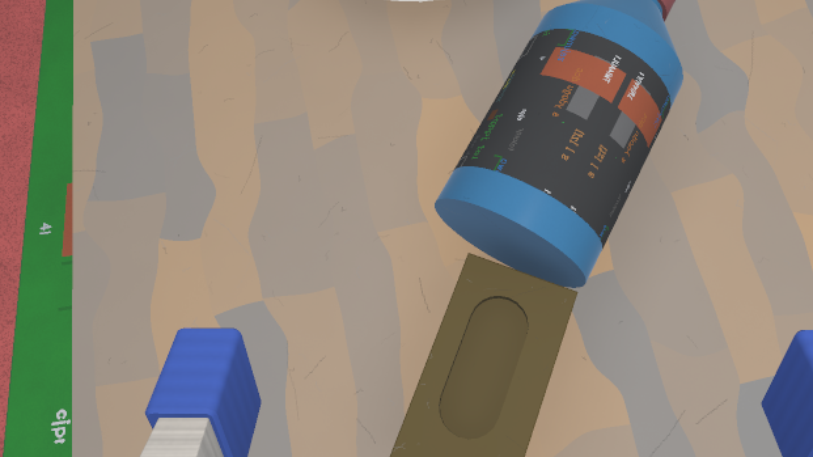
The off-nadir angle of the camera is 19°.
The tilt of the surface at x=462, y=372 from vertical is 90°.
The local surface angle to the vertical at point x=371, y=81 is 90°.
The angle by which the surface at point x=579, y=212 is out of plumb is 52°.
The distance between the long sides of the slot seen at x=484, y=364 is 2.2cm.
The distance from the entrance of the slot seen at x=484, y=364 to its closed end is 0.5cm.
